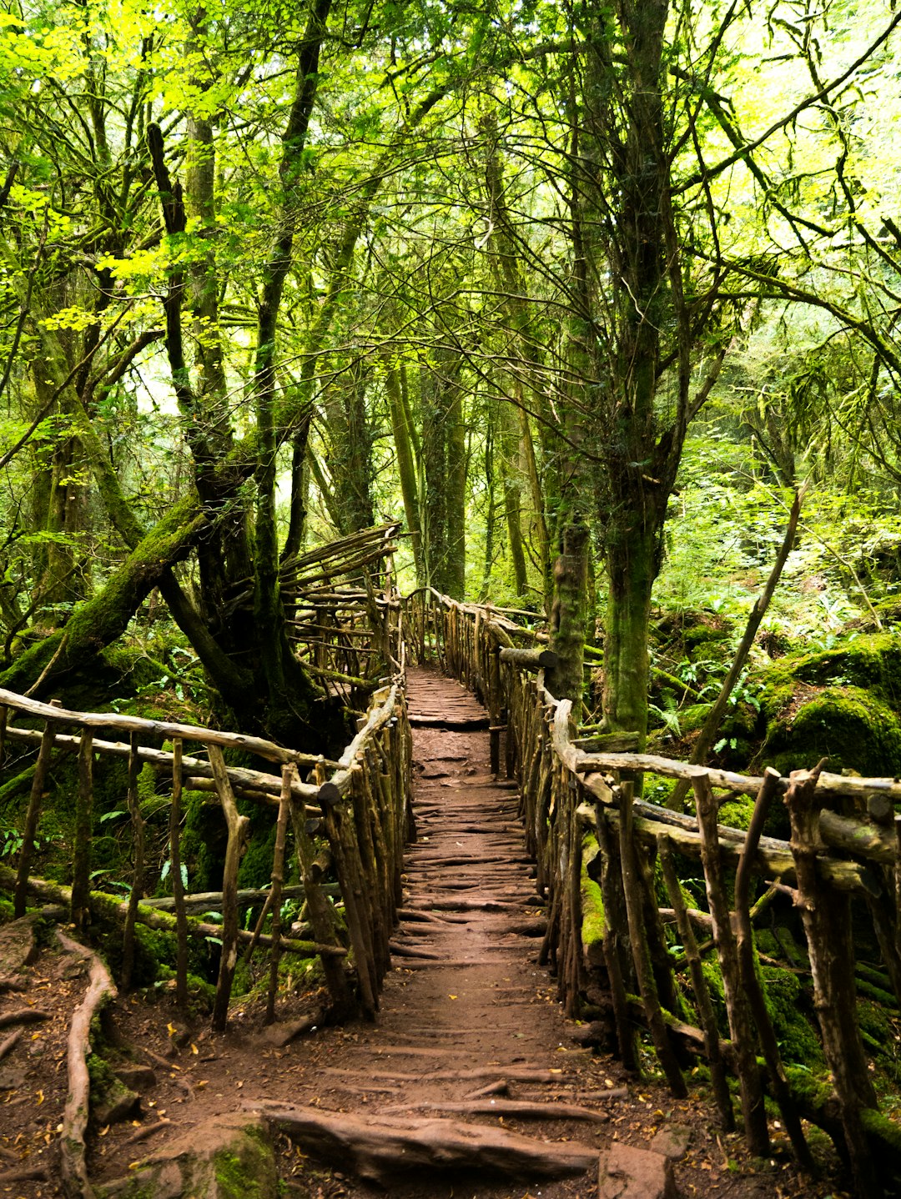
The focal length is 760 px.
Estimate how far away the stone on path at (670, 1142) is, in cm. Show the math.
Opposite edges: (650, 1140), (687, 1151)
Actual size ≈ 14.3 cm
Size in pixels = √((687 - 650)² + (1151 - 1140)²) = 39 px
Depth = focal length · actual size / size in pixels = 760 · 14.3 / 39 = 278.7 cm
